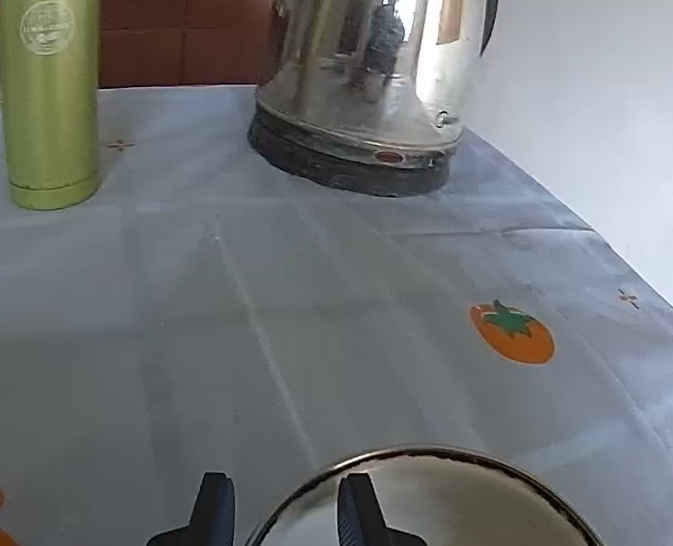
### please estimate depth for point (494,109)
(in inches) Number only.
83

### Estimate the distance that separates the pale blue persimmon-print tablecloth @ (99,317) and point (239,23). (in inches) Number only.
74

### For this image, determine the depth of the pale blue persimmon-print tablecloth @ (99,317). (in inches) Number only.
9

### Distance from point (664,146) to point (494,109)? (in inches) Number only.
34

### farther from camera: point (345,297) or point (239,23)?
point (239,23)

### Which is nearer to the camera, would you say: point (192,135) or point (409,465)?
point (409,465)

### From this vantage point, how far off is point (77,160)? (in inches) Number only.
11

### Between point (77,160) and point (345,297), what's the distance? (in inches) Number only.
7

